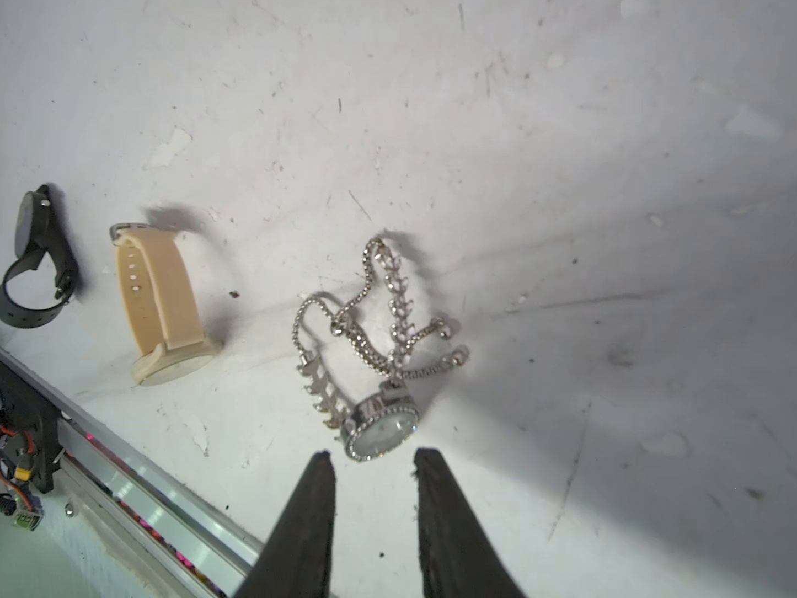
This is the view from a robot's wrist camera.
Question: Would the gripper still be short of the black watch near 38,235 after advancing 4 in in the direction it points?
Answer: Yes

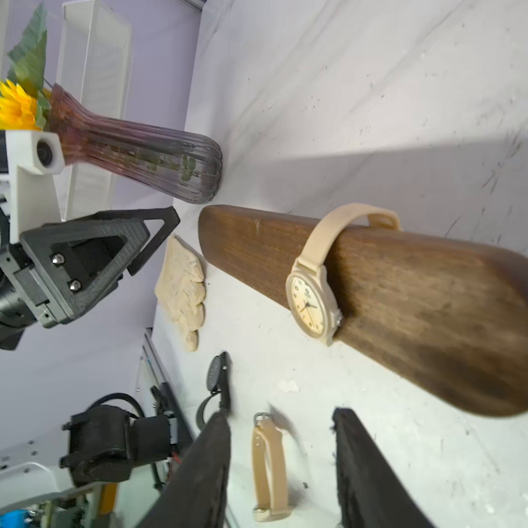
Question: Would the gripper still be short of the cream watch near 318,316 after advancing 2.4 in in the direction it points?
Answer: No

